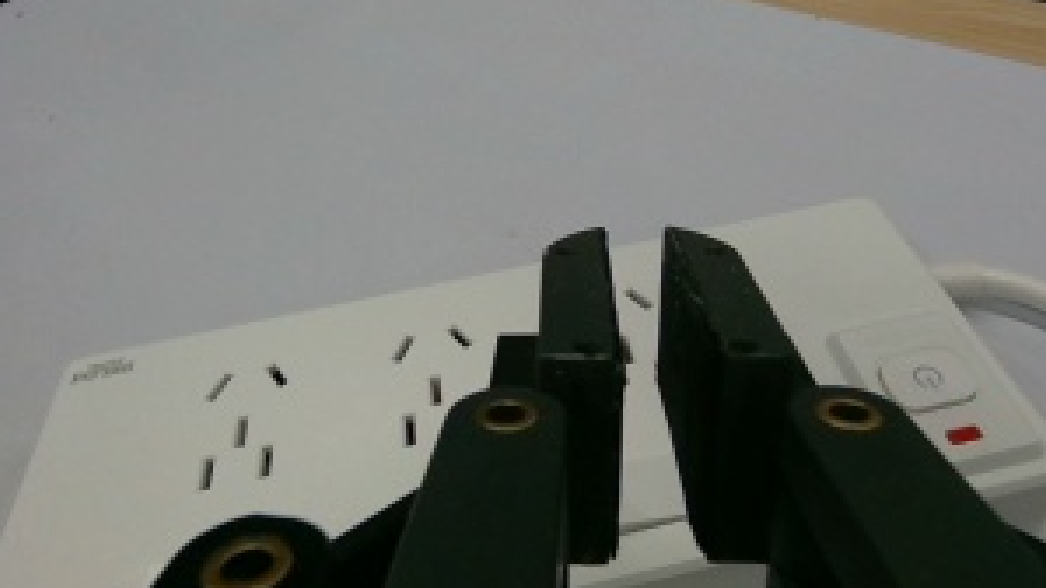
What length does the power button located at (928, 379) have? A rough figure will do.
2 cm
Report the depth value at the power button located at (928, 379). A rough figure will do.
16 cm
